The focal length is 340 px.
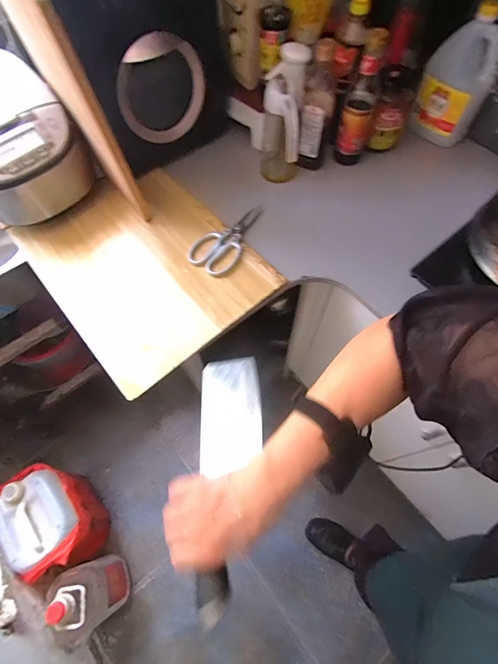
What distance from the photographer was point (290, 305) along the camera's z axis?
113.0 centimetres

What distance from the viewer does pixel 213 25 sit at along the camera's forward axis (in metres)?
0.709

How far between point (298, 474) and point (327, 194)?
2.259ft

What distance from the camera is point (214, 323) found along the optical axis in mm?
646

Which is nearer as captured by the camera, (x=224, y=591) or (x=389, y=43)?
(x=224, y=591)

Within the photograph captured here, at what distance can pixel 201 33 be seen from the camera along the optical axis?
2.292 ft

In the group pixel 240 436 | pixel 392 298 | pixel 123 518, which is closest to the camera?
pixel 240 436

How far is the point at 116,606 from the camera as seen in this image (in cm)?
100.2

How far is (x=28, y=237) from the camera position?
0.736 metres

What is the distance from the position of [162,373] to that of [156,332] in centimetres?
8.6

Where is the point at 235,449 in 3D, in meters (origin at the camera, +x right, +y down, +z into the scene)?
(-0.017, 0.149, 0.432)

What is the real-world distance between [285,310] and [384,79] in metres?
0.651

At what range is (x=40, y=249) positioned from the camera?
72.4 centimetres

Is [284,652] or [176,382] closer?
[284,652]

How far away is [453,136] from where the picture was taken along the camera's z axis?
0.809 meters

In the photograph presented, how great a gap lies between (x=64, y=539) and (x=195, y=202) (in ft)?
3.219

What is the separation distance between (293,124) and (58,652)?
142.9 cm

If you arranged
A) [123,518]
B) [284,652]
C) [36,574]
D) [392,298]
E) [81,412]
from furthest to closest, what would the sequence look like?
[81,412] > [123,518] > [284,652] > [36,574] > [392,298]

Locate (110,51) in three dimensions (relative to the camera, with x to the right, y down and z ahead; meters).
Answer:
(-0.254, -0.516, 0.623)

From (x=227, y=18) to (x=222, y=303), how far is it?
60.9cm

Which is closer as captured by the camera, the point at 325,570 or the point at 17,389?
the point at 325,570

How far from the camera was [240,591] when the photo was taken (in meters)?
1.124

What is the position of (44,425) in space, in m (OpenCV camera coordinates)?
(-0.801, 0.367, 1.329)
